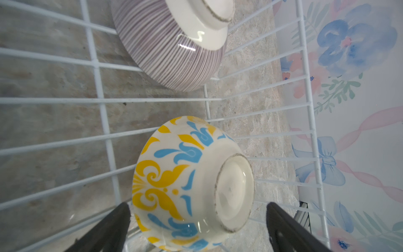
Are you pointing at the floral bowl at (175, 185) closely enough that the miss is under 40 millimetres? Yes
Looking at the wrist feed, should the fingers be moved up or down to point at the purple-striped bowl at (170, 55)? Up
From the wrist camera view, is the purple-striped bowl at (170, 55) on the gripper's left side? Yes
